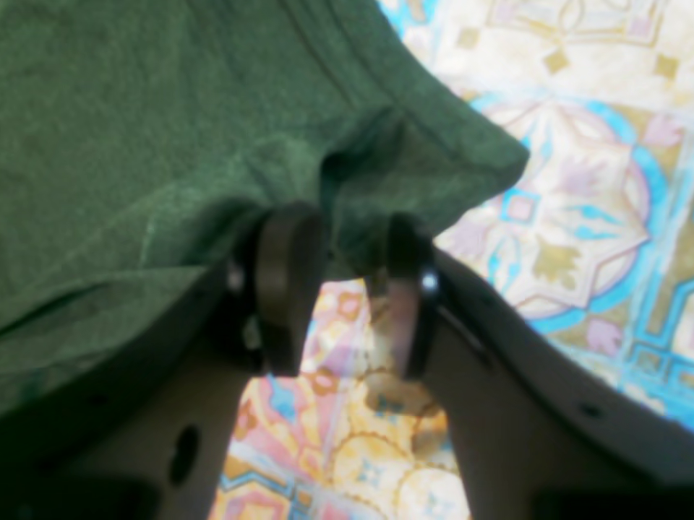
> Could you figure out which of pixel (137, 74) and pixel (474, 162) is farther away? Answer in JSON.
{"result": "pixel (137, 74)"}
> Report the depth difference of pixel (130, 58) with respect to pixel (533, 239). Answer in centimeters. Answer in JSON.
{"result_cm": 5.5}
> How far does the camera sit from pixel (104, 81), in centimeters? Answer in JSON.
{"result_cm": 20.7}
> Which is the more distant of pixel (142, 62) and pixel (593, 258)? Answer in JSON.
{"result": "pixel (142, 62)"}
